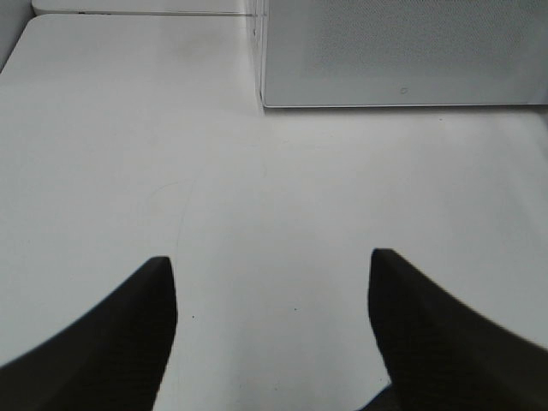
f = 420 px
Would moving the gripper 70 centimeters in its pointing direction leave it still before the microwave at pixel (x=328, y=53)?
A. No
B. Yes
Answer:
A
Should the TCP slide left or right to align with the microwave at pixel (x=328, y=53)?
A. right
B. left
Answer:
A
